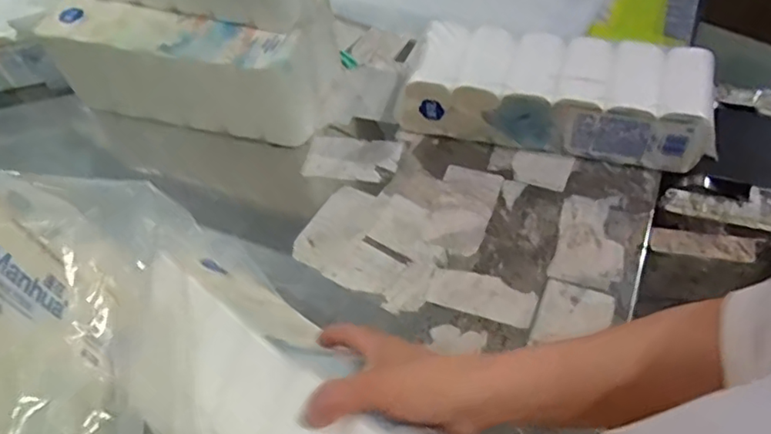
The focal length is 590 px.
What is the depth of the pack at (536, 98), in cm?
79.7
